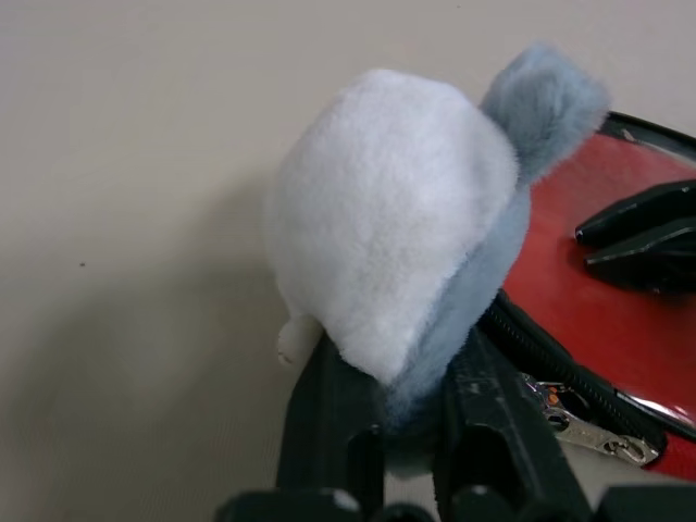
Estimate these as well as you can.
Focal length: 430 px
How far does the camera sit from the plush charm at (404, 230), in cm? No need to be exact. Somewhere near 6 cm.
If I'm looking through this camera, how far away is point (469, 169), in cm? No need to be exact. The depth is 7 cm.
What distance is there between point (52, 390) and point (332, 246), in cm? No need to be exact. Somewhere around 9 cm.
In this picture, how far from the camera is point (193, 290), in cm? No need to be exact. Estimated at 13 cm.
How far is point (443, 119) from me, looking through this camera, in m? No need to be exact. Looks like 0.07 m.
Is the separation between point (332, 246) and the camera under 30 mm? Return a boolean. false
